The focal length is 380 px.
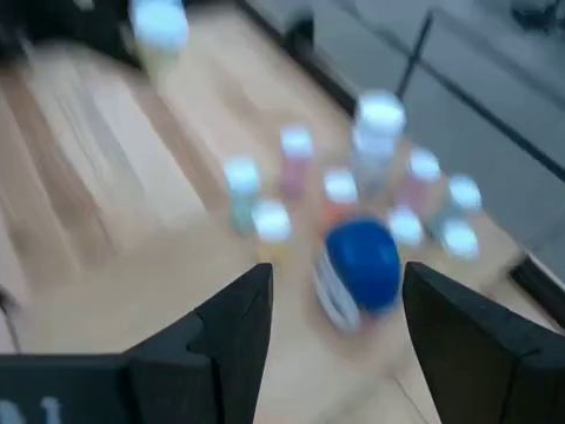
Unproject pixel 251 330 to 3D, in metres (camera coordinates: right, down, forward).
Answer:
(-0.006, 0.024, 0.079)

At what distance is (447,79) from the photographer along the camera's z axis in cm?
199.3

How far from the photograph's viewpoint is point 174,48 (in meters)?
0.211

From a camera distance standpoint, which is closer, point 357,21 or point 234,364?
point 234,364

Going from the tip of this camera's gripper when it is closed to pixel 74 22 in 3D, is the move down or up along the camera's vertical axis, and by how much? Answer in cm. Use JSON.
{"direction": "up", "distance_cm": 12.2}

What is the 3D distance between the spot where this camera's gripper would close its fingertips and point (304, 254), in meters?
0.231

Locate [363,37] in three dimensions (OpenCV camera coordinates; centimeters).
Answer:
(46.7, -100.9, 219.3)

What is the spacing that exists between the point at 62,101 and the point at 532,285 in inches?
22.70

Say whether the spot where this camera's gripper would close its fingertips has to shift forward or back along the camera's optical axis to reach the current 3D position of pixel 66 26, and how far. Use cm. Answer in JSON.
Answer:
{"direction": "forward", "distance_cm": 11.2}

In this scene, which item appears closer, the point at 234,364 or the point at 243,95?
the point at 234,364

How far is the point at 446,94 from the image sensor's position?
1910mm

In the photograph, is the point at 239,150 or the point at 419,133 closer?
the point at 239,150

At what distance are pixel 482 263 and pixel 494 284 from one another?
5.5 centimetres

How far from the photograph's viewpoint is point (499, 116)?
1843mm

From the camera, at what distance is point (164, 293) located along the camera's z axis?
1.021 feet

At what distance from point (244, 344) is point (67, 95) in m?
0.526

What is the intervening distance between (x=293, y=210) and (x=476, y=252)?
177mm

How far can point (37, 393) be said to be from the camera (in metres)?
0.038

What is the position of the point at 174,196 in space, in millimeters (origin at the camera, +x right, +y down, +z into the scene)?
(-115, -17, 420)

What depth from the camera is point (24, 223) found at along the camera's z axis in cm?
39.0

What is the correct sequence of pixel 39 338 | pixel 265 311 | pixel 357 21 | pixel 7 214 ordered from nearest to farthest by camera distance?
pixel 265 311 → pixel 39 338 → pixel 7 214 → pixel 357 21

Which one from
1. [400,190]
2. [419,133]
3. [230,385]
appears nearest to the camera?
[230,385]

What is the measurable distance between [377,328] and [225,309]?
0.256 meters

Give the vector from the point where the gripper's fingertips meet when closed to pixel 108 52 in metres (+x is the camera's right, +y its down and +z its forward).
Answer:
(-0.116, -0.111, 0.117)

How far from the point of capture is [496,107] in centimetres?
187.8

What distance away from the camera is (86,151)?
447 millimetres

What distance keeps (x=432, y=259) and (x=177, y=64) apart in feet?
1.415
